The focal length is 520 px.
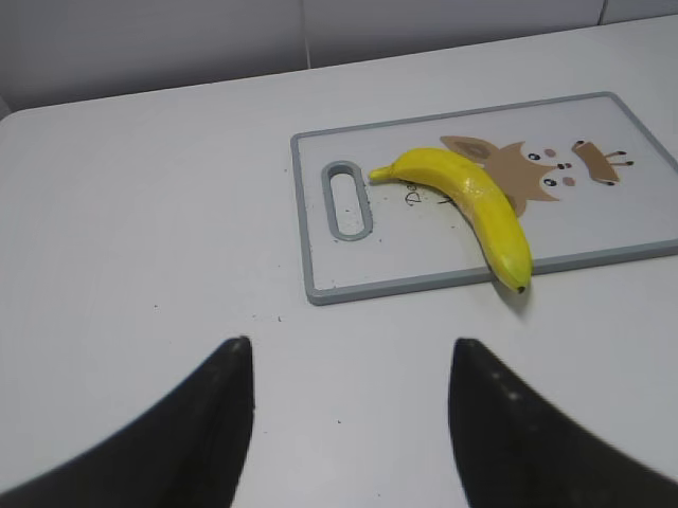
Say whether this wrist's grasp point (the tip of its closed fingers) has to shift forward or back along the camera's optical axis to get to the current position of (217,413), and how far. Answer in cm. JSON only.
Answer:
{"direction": "back", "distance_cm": 3.1}

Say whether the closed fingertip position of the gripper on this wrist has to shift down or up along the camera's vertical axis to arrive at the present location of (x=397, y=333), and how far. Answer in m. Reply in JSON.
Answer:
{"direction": "down", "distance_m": 0.042}

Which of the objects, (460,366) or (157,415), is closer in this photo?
(157,415)

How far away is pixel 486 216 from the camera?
434 millimetres

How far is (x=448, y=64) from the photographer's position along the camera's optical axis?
2.168 ft

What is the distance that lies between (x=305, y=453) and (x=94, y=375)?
0.177m

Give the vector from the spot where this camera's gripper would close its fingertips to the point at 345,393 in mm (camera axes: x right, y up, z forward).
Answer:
(0, -79, 255)

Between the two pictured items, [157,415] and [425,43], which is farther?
[425,43]

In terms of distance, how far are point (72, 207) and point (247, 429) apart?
49.6 centimetres

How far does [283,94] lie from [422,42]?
20.8 centimetres

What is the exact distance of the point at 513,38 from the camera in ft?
2.330

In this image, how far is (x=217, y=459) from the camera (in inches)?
3.57

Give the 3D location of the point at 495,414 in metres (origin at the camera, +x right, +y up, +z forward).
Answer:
(0.026, -0.031, 0.091)

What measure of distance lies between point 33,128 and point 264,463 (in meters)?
0.518

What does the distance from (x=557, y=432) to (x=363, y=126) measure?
0.522 m

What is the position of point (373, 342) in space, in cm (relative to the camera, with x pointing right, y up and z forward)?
(2.4, -8.0, 40.0)

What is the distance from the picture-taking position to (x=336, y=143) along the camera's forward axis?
1.853 ft

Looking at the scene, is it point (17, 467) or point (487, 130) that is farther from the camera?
point (487, 130)

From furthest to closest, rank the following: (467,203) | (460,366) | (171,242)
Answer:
(171,242) > (467,203) > (460,366)

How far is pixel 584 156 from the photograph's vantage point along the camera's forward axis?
0.518 meters

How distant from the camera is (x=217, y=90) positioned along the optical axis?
2.177 feet

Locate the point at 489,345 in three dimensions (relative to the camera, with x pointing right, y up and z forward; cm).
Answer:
(11.0, -8.0, 39.1)

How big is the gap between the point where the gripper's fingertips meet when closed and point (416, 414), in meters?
0.261

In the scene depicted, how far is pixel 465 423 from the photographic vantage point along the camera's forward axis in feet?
0.353

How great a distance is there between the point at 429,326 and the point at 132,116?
451mm

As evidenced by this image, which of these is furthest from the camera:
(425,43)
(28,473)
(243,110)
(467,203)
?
(425,43)

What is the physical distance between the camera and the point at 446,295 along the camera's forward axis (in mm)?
424
